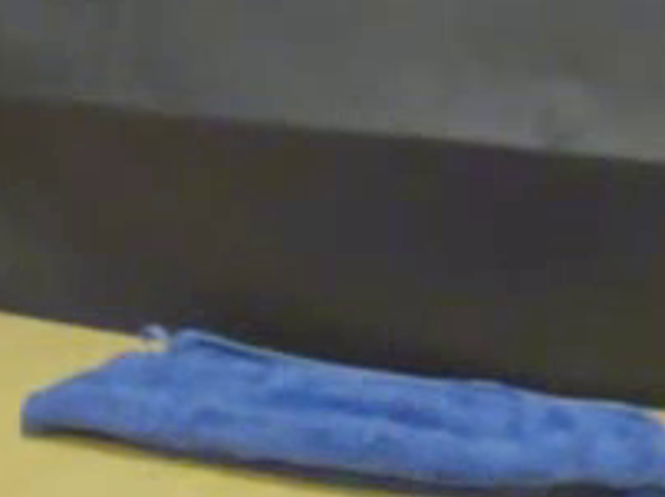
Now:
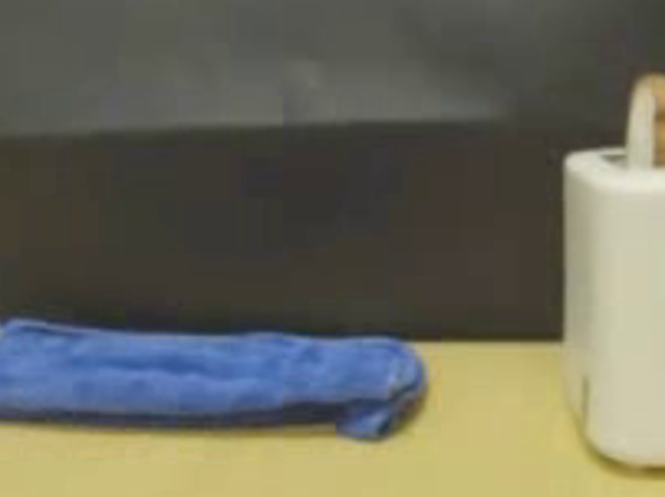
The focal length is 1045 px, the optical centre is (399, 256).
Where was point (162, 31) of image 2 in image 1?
[398, 23]
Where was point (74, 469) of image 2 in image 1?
out of view
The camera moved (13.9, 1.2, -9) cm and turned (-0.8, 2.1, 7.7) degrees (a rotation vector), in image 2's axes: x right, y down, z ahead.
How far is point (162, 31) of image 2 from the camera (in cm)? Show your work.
Match in image 1: (398, 23)
Lens distortion: too large to triangulate
Estimated depth ≈ 78.7 cm
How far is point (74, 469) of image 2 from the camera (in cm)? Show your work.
Match in image 1: out of view, so can't triangulate
Estimated depth ≈ 53.4 cm
